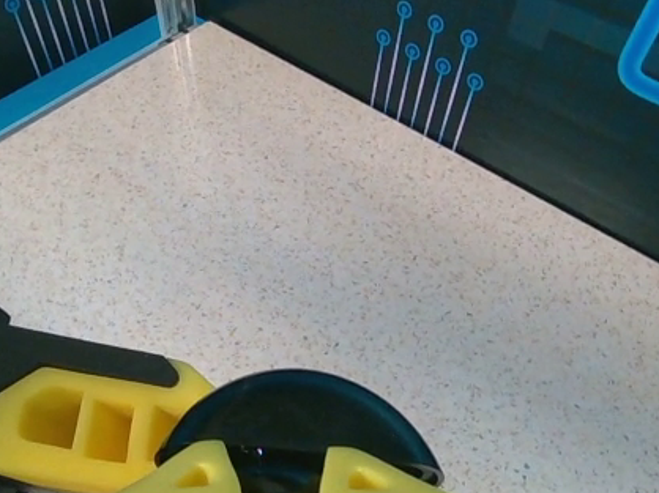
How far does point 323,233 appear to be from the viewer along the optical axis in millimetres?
595

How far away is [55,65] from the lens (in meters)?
0.74

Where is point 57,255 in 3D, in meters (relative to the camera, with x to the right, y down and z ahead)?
(-0.254, 0.009, 0.557)

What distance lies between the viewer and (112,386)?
11.2 cm

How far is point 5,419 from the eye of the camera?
106 mm

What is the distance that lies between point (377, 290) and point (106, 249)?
25.5 cm

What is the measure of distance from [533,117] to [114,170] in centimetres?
41.9

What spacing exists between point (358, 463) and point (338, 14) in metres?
0.66

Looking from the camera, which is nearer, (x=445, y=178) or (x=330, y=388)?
(x=330, y=388)

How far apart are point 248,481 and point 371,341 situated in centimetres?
45.2

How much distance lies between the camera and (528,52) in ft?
1.85

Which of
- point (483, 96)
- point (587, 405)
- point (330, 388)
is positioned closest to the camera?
point (330, 388)

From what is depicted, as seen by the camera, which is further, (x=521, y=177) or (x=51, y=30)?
(x=51, y=30)

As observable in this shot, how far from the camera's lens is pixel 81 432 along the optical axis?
108 mm

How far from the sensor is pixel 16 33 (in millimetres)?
679

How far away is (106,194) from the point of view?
0.61m

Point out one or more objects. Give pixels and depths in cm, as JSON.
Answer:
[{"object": "case", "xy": [301, 411], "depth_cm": 10.1}]

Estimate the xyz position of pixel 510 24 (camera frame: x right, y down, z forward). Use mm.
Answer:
(158, -196, 560)
